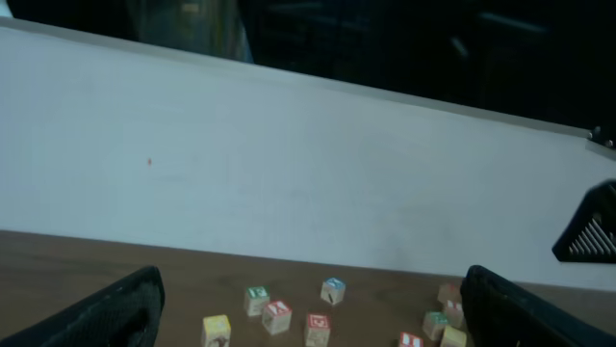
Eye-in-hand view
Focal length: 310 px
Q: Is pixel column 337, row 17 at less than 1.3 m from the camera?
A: yep
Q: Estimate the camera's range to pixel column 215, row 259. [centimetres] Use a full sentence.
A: From the lens, pixel column 215, row 259 is about 61 cm away.
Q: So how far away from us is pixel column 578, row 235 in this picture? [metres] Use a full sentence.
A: Looking through the camera, pixel column 578, row 235 is about 0.28 m away.
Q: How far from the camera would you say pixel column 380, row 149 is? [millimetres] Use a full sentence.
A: Relative to the camera, pixel column 380, row 149 sits at a depth of 643 mm.
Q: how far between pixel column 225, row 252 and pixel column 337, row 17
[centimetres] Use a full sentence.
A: The segment joining pixel column 225, row 252 and pixel column 337, row 17 has a length of 51 cm.
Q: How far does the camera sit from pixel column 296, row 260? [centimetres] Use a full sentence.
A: From the viewpoint of this photo, pixel column 296, row 260 is 67 cm away.
